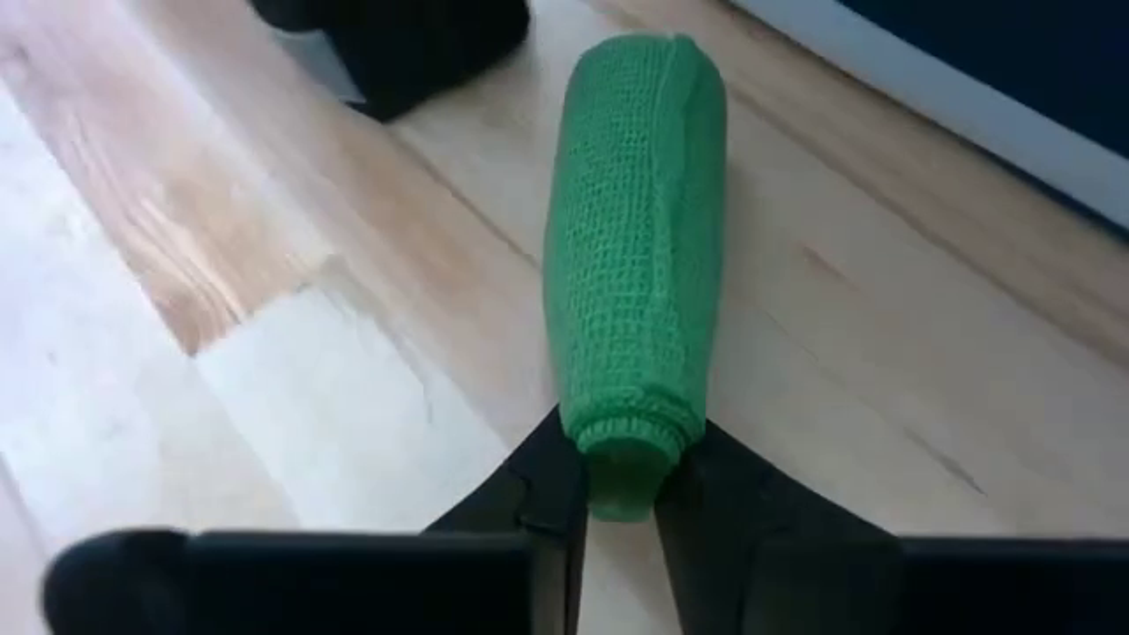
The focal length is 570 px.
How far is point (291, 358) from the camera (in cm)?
13.8
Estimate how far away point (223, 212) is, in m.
0.157
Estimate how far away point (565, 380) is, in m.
0.092
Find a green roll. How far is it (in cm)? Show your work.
Position in the image: (632, 235)
Edges: (543, 273), (718, 280)
Apparent span = sqrt((718 - 543)**2 + (280 - 273)**2) = 175 px
Physical span ~ 3.2 cm
Depth = focal length * physical span / apparent span = 570 * 3.2 / 175 = 10.4 cm
